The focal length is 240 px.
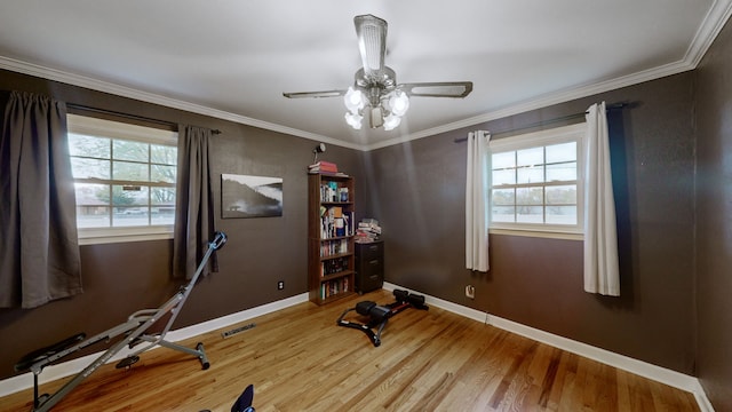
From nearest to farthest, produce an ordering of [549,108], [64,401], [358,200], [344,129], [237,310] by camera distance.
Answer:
[64,401] → [549,108] → [237,310] → [344,129] → [358,200]

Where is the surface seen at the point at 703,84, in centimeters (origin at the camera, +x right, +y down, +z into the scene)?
(228, -82, 164)

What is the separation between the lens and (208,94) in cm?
237

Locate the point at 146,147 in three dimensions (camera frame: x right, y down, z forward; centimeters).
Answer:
(-218, -59, 241)

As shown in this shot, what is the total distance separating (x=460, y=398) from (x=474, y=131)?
2684 millimetres

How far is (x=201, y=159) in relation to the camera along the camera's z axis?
256 centimetres

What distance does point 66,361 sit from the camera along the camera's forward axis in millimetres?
1984

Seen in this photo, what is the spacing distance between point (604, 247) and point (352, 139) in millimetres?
3228

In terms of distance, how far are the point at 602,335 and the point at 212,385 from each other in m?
3.28

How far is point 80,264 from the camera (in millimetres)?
2018

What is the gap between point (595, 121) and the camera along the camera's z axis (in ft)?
6.77

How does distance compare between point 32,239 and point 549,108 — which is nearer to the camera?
point 32,239

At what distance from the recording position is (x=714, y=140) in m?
1.52

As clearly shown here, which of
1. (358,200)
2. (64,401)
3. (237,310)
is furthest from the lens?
(358,200)

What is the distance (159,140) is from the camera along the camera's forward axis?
2.44 meters

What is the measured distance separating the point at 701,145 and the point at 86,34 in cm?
416

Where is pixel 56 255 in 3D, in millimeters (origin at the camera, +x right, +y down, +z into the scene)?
(-2470, 397, 1938)

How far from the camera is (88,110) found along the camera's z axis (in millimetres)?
2070

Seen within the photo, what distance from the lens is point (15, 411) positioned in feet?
5.36

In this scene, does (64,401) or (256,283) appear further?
(256,283)

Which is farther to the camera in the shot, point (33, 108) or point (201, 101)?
point (201, 101)

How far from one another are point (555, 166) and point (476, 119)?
0.99 meters

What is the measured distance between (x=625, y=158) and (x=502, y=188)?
3.21 feet
